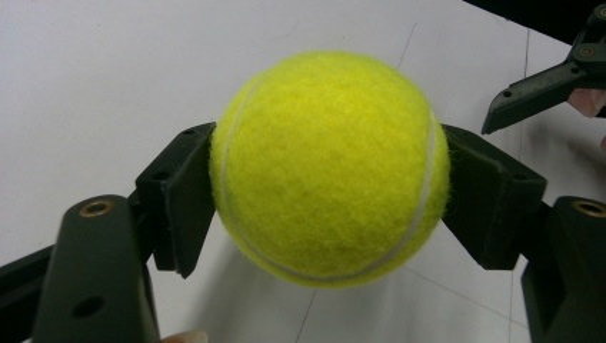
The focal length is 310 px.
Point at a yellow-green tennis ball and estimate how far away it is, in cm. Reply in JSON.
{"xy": [329, 153], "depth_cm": 7.5}
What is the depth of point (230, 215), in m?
0.09
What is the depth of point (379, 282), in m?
0.14
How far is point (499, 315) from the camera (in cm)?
14.9
